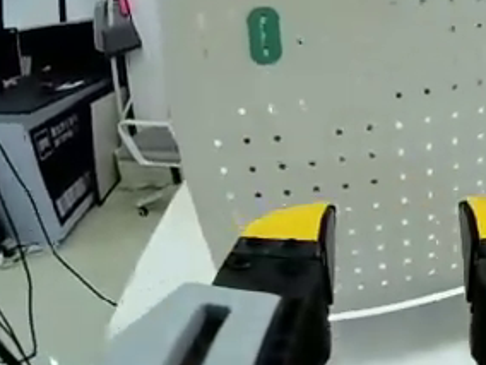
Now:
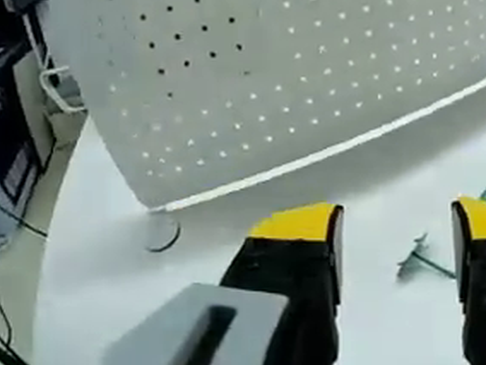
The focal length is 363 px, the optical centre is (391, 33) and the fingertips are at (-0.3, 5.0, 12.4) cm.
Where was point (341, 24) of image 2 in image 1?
[453, 171]
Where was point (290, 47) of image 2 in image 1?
[399, 190]
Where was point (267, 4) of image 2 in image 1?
[387, 150]
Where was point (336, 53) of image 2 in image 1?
[443, 200]
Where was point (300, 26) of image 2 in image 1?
[414, 172]
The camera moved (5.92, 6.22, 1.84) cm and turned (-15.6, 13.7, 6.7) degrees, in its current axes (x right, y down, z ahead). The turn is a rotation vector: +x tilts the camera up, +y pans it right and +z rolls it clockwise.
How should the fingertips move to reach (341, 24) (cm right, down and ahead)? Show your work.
In image 1: (453, 171)
Lens distortion: too large to triangulate
Estimated depth ≈ 35.0 cm
Right of the camera = (x − centre x) × depth ÷ focal length = (341 − 391) × 35.0 ÷ 363 = -4.8 cm
Down from the camera = (y − centre y) × depth ÷ focal length = (24 − 33) × 35.0 ÷ 363 = -0.9 cm
From the fingertips = (right, down, depth) − fingertips = (-4.8, -0.9, 35.0) − (-0.3, 5.0, 12.4) = (-4.5, -5.9, 22.6) cm
Between the fingers? no
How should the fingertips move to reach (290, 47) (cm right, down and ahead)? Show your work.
In image 1: (399, 190)
Lens distortion: too large to triangulate
Estimated depth ≈ 32.9 cm
Right of the camera ≈ -9.5 cm
Down from the camera ≈ 1.2 cm
From the fingertips = (right, down, depth) − fingertips = (-9.5, 1.2, 32.9) − (-0.3, 5.0, 12.4) = (-9.2, -3.8, 20.5) cm
Between the fingers? no
